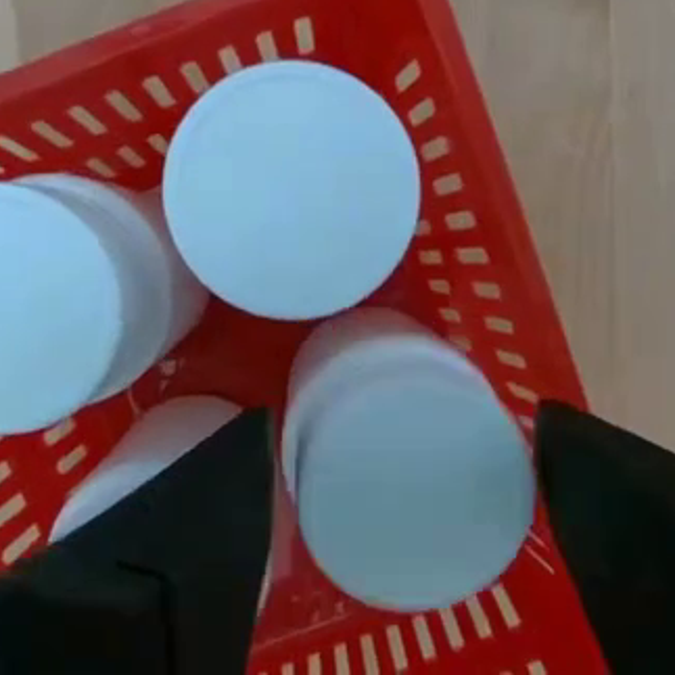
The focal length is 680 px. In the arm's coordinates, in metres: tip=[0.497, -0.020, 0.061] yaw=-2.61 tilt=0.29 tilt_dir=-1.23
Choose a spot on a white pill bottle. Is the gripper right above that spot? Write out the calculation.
White pill bottle: at (408, 477)
Going straight down, the gripper lands at: (400, 423)
Offset right in the picture ≈ 0.000 m
Offset up in the picture ≈ -0.004 m
Picture right, in the arm's axes = (cos(yaw), sin(yaw)) = (cos(-2.61), sin(-2.61)) = (-0.862, -0.507)
Picture up, in the arm's axes = (-sin(yaw), cos(yaw)) = (0.507, -0.862)
Move = offset right × picture right + offset up × picture up = 0.000 × (-0.862, -0.507) + (-0.004) × (0.507, -0.862) = (-0.002, 0.003) m
Target = tip + move = (0.497, -0.020) + (-0.002, 0.003) = (0.495, -0.017) m
Length of the move = √((-0.002)² + 0.003²) = 0.004 m
Lined up (within 0.02 m)? 0.004 < 0.02, so yes
